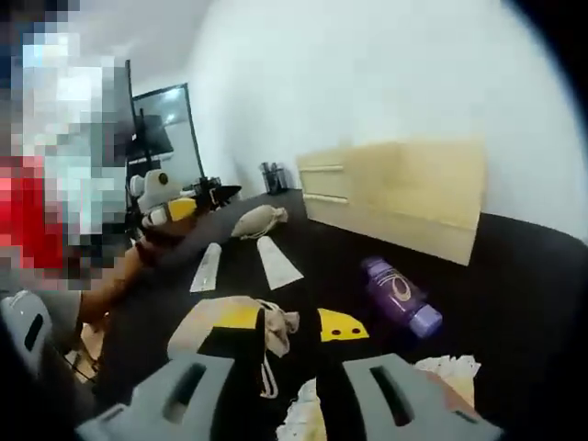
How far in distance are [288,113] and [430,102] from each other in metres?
0.52

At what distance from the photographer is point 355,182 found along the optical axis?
29.5 cm

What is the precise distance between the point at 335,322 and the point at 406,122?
452 millimetres

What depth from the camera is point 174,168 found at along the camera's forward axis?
2204 mm

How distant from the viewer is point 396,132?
385 millimetres

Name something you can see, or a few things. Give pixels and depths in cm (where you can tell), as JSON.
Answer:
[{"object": "pen holder", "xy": [271, 178], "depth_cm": 78.0}, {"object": "monitor", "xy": [152, 139], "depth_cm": 97.8}, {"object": "beige drawstring pouch", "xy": [268, 328]}, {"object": "purple cosmetic bottle", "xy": [398, 294], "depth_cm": 14.0}, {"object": "wooden drawer cabinet", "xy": [404, 197], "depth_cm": 22.5}]

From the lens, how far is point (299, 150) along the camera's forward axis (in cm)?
71.2

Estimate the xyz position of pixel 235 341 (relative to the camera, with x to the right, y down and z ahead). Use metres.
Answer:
(-0.022, 0.047, 0.063)

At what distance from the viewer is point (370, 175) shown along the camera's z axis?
0.26 m

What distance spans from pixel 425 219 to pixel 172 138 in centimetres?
279.7

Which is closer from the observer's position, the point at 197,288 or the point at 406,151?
the point at 406,151

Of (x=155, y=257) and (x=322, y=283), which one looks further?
(x=155, y=257)

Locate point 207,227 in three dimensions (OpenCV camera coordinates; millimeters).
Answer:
(-253, 22, 549)

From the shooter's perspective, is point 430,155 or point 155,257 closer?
point 430,155

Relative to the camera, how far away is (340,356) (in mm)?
62

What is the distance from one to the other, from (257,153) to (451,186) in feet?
3.14

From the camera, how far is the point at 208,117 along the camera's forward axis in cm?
152.9

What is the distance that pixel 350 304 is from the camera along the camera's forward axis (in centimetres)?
18.2
